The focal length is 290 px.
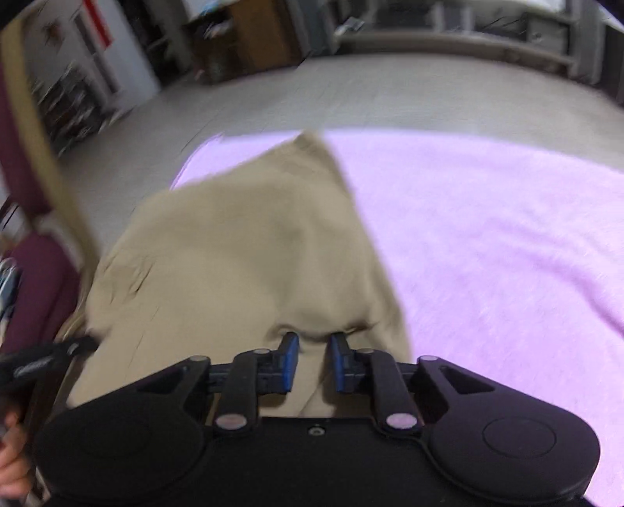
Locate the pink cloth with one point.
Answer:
[487,242]

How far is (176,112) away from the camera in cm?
184.8

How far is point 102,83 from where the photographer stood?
85.36 inches

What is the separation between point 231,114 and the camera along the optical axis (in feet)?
4.777

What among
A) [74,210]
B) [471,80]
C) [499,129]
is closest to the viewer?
[74,210]

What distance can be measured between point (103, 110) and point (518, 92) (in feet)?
13.664

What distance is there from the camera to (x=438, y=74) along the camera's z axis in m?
1.246

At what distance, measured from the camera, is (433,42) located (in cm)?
139.9

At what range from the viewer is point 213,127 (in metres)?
1.407

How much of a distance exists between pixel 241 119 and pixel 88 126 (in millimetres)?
2883

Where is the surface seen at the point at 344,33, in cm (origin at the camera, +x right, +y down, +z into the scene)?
(17.3, -156.3, 144.7)

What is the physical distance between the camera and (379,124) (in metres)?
1.030

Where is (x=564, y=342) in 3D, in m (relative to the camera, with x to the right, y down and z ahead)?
(0.165, 0.048, 0.139)

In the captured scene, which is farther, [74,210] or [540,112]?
[540,112]

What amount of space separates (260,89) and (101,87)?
8.249 feet

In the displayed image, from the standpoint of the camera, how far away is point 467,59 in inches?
52.72

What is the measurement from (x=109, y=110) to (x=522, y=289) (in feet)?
13.538
